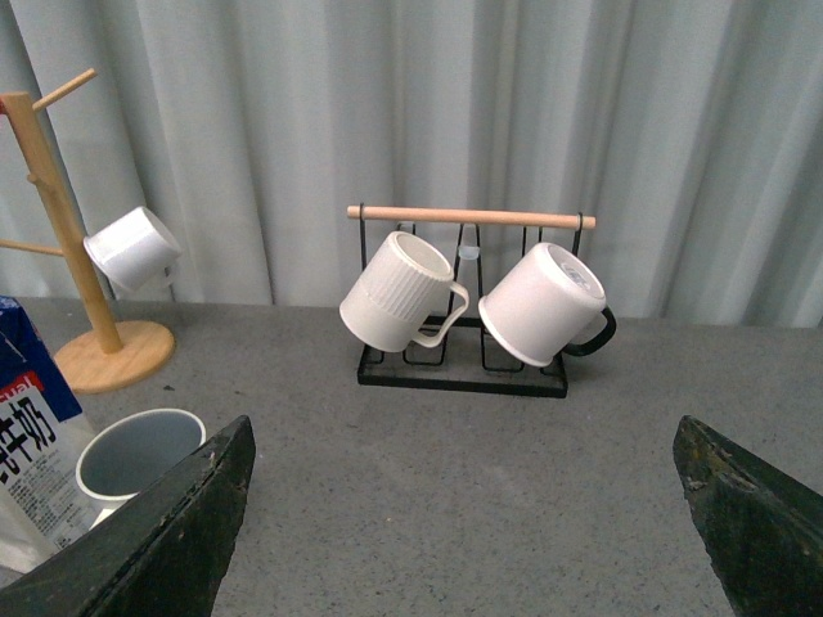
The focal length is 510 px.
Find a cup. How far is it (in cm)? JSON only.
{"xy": [406, 277], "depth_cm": 47.2}
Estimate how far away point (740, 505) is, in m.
0.081
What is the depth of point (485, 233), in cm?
56.6
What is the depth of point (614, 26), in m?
0.538
